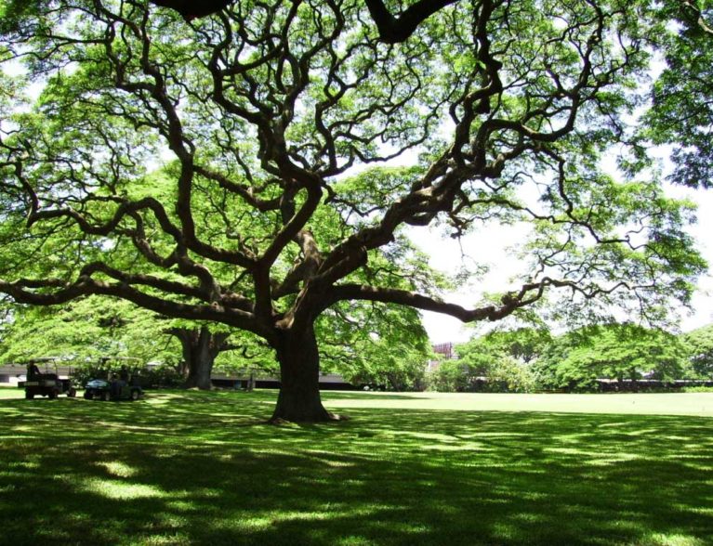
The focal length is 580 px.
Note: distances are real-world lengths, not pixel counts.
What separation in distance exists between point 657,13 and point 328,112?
1117cm

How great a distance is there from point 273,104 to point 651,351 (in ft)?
238

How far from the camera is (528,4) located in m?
15.7

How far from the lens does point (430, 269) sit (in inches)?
1118

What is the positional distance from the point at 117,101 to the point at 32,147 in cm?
424

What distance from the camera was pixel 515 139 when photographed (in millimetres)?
19266

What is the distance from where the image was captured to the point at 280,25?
1797 centimetres

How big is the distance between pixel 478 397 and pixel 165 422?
38.7 m

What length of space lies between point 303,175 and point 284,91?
12.8 ft

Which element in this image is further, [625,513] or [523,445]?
[523,445]

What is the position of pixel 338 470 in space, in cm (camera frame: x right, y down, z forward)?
(-26, 293, 857)

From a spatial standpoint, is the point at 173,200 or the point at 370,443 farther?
the point at 173,200

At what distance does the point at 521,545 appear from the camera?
16.2 ft

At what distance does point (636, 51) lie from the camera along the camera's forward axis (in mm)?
15758

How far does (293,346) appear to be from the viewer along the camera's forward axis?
17938 millimetres

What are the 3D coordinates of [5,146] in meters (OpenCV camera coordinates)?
(-10.92, -3.94, 17.98)

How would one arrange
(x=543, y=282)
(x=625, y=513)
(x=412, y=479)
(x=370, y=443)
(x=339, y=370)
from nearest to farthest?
(x=625, y=513) → (x=412, y=479) → (x=370, y=443) → (x=543, y=282) → (x=339, y=370)

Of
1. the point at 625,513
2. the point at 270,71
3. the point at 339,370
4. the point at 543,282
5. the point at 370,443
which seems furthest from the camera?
the point at 339,370

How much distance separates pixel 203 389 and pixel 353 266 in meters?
29.5

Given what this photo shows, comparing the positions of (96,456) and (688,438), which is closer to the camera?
(96,456)

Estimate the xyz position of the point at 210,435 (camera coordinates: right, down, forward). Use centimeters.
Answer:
(-345, 384, 1369)

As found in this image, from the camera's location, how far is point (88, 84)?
17.8 metres

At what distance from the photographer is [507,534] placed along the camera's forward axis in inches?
207
